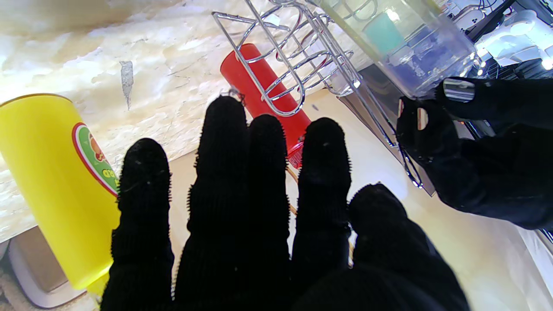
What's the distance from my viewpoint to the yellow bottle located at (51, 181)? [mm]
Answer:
133 millimeters
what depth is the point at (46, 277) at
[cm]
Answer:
30.0 centimeters
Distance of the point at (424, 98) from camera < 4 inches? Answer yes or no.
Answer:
No
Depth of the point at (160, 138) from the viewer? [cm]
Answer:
31.8 centimeters
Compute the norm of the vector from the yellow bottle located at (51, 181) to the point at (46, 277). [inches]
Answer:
10.8 inches
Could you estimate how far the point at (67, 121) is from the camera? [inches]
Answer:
5.9 inches
